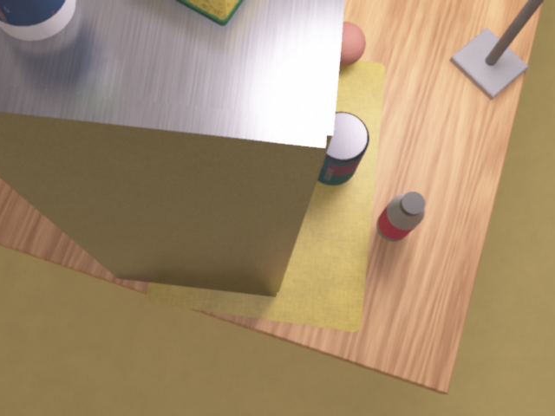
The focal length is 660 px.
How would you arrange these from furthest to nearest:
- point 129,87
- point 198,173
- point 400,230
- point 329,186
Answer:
point 329,186
point 400,230
point 198,173
point 129,87

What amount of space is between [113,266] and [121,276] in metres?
0.084

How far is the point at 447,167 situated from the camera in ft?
3.278

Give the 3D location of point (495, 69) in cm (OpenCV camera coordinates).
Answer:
(33.5, -21.3, 102.9)

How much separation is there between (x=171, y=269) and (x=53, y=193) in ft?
1.020

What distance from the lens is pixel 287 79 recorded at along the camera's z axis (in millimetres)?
365

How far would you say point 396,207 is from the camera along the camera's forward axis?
0.873m

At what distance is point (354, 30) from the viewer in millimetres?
980

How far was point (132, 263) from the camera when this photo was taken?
0.792m

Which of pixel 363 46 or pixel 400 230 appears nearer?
pixel 400 230

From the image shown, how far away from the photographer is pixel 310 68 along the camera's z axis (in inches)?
14.48

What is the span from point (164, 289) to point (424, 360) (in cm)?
37.6

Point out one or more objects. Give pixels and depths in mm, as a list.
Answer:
- bottle (401,216): 870 mm
- can (344,149): 881 mm

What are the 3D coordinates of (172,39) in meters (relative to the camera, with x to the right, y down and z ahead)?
(-0.059, -0.095, 0.369)

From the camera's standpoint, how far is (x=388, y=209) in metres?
0.892

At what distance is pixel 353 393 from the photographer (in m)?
1.604

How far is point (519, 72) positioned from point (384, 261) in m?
0.365

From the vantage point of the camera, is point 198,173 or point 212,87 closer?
point 212,87
